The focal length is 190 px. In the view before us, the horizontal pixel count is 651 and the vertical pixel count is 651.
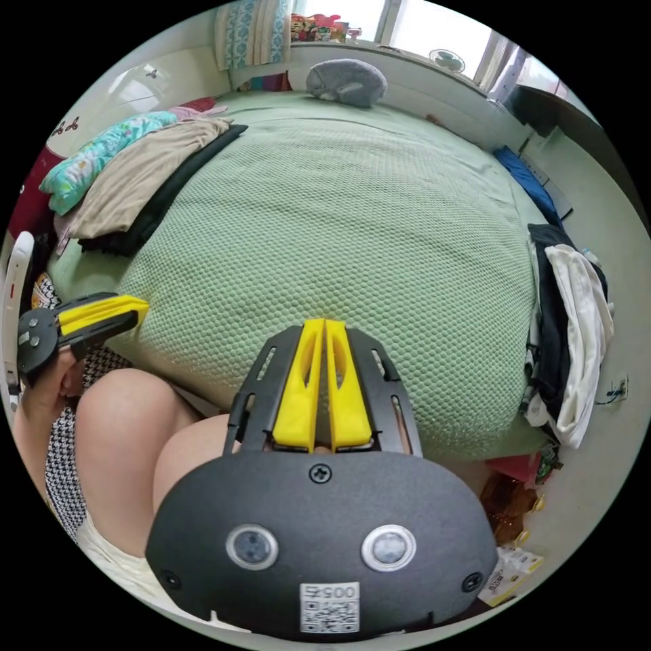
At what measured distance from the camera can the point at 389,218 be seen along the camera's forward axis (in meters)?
0.162

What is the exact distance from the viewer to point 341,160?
0.651 feet

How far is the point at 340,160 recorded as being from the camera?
0.198m
